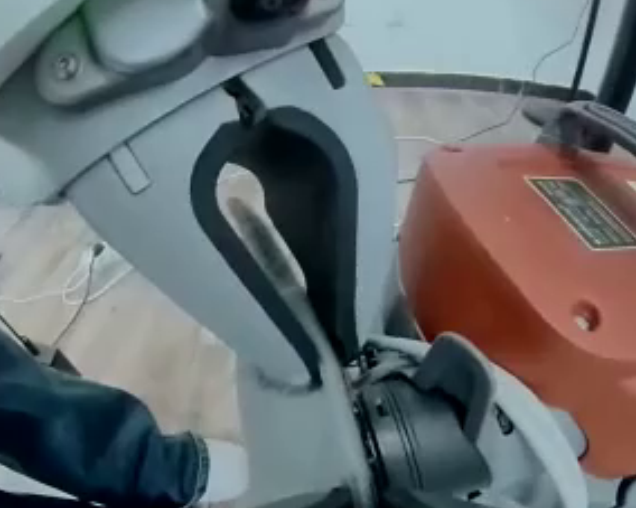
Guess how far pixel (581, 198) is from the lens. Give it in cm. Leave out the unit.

14.9

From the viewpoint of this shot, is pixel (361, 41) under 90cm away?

No.

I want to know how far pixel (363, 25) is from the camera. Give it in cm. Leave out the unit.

154.7

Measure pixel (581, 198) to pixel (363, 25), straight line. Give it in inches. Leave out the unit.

69.8

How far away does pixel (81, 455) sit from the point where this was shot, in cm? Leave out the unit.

29.9

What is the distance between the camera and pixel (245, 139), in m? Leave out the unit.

0.101

